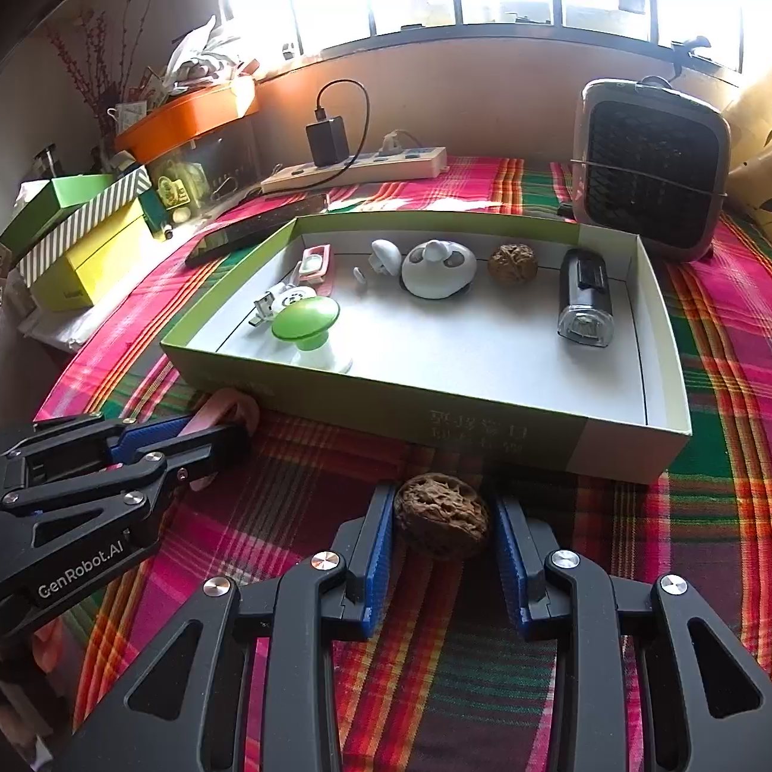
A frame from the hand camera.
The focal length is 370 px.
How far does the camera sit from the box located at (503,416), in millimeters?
114 millimeters or so.
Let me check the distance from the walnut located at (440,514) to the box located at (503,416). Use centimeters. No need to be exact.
Just about 4 centimeters.
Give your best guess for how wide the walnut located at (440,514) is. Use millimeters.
27 millimeters or so.
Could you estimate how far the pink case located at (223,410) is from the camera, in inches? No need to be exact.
5 inches or so.
